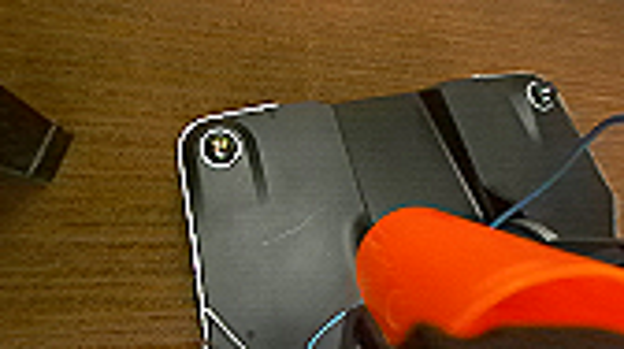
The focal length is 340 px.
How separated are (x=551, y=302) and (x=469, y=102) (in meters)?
0.487

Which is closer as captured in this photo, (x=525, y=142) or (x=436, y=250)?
(x=436, y=250)

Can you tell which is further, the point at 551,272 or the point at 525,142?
the point at 525,142

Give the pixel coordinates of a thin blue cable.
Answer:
[525, 202]

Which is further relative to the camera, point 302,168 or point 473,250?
point 302,168

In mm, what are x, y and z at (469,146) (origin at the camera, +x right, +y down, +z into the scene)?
(246, -44, 525)

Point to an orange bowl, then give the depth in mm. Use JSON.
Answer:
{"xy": [484, 272], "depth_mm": 108}

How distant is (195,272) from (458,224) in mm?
337

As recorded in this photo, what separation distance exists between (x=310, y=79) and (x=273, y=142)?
19.0 cm

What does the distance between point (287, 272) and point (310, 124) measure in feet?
0.684

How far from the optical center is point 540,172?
53.3 cm

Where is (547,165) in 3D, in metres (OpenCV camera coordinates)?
(0.380, -0.015, 0.541)

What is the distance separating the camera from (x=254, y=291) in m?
0.396

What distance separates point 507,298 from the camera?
0.444 feet

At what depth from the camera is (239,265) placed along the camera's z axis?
0.403 m

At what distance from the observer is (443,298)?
0.110 meters

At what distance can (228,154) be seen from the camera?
1.444 ft

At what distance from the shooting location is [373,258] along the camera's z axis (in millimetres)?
158

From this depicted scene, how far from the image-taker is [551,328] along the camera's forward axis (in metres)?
0.077
